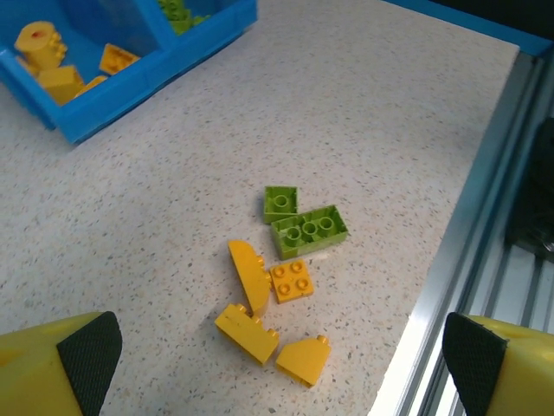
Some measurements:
### For a viewer looking at a mirror reflection of this photo, which item sits on the right-hand side, the longer green brick located at (309, 230) or the aluminium rail located at (451, 286)?
A. the aluminium rail
B. the longer green brick
B

### A hand reaching in from which edge of the photo is less likely to knock the aluminium rail located at (451, 286), left or right?
A. left
B. right
A

